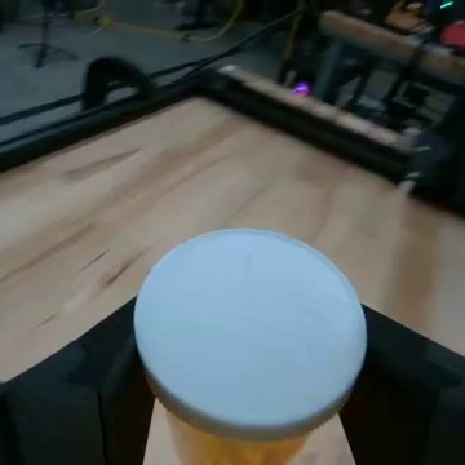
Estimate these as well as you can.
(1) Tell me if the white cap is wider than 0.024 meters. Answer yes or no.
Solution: Yes.
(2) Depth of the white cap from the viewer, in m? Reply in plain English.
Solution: Depth: 0.079 meters.
